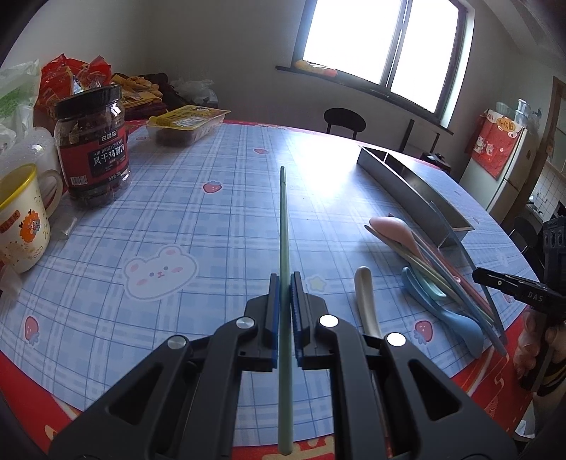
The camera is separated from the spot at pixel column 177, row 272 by 16.4 cm.
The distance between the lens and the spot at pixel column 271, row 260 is 19.6 cm.
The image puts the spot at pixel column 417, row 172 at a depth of 54.4 cm.
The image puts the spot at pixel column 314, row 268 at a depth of 19.8 cm.
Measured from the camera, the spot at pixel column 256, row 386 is 11.0 cm away.
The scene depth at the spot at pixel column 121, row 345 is 10.3 cm.
